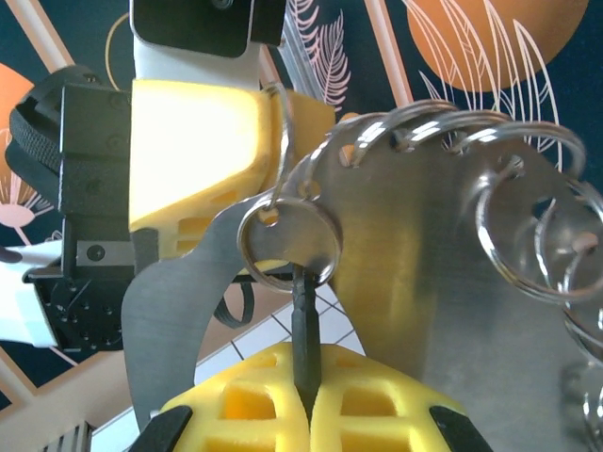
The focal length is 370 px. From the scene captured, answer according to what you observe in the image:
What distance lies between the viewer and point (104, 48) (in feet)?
2.137

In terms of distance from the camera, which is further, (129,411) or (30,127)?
(129,411)

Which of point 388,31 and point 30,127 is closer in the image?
point 30,127

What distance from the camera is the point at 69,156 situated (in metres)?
0.122

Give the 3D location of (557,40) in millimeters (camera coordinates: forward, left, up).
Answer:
(392, -272, 201)

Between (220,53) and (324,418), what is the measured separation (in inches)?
5.24

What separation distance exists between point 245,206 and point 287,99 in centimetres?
2.2

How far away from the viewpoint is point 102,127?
12.5 centimetres

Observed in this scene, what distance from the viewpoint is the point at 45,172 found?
0.195 metres

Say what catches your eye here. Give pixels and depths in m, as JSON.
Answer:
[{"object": "small dark key", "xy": [303, 321], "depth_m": 0.071}]

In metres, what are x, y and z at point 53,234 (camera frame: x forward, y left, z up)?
(0.661, 0.444, -0.007)

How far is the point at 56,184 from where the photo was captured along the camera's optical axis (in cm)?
19.7

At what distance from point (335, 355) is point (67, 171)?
0.106m

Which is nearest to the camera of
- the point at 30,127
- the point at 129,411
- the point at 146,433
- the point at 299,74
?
the point at 146,433

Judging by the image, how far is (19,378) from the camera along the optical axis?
67.1 cm

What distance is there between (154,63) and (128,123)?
0.091ft

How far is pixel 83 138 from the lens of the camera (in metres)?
0.123

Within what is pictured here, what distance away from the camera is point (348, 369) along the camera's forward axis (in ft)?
0.252
